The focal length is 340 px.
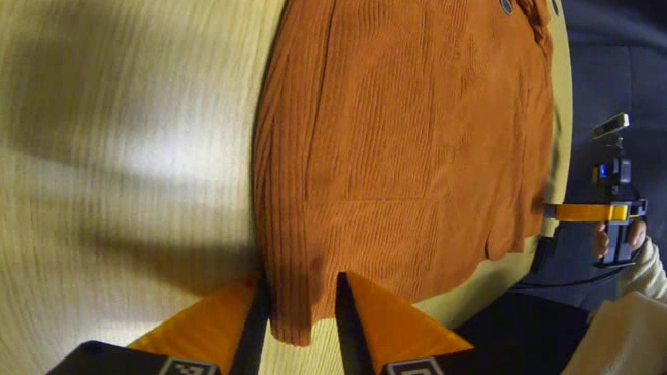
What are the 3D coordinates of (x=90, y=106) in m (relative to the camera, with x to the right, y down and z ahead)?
(-0.083, -0.029, 0.087)

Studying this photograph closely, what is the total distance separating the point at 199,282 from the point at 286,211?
2.08 inches

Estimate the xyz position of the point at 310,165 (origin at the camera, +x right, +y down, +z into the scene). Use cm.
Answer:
(-1.0, -1.1, 14.3)

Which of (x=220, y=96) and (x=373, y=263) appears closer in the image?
(x=220, y=96)

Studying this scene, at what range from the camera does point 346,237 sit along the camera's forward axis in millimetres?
171

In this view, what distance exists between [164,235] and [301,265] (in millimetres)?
61

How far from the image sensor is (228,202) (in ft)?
0.428

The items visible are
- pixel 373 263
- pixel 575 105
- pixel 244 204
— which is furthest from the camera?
pixel 575 105

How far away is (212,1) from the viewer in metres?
0.102

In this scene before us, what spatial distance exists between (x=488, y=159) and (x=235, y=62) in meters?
0.237

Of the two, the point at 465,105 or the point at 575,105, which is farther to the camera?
the point at 575,105

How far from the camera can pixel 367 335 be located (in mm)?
98

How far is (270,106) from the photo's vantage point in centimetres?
12.7

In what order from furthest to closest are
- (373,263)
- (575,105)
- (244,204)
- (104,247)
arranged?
1. (575,105)
2. (373,263)
3. (244,204)
4. (104,247)

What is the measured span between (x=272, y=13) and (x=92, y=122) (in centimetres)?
8.8

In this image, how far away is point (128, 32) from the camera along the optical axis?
0.087 m

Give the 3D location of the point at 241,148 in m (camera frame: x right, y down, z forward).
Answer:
(-0.037, -0.017, 0.128)

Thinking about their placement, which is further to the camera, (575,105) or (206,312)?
(575,105)

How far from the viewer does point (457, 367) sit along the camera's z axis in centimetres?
7.3

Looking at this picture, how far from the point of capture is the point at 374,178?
0.178 meters

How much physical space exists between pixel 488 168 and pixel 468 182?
3.7 cm

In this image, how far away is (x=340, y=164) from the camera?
156 millimetres

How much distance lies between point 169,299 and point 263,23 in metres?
0.140
